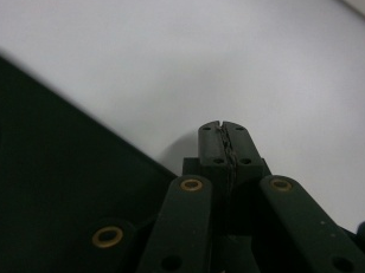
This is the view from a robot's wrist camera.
Are the camera and the flat black phone case at (x=35, y=171) less than 0.2 metres apart? (Y/N)
=> Y
What depth does the camera see the surface at (x=332, y=68) at? Answer in a sentence.
=> It's roughly 0.139 metres from the lens.
So how far away from us is the surface at (x=42, y=32) in this picture? Answer in a sentence.
=> It's roughly 0.131 metres from the lens.
Depth to the surface at (x=12, y=212), please. Tell me briefly.
=> 0.088 metres, roughly.
does the camera sit more than 0.08 metres from the surface at (x=134, y=66)
(Y/N)
=> Y
In three-dimensional space, how far apart are the flat black phone case at (x=35, y=171) and the surface at (x=155, y=128)? Tell me briefly.
=> Looks like 0.049 metres.
